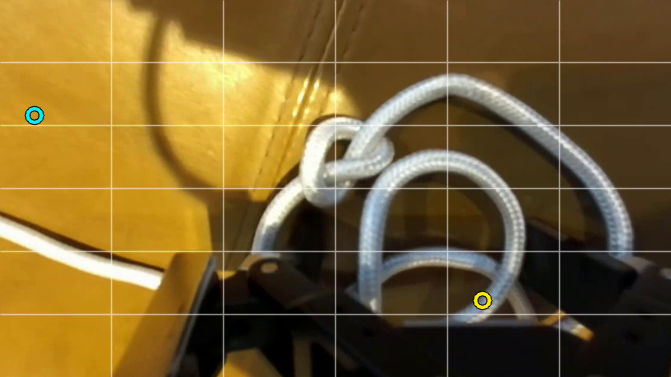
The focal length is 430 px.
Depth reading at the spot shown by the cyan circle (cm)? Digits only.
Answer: 13.4
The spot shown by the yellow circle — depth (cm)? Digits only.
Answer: 15.0
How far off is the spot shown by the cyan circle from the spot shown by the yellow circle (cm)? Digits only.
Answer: 15.6
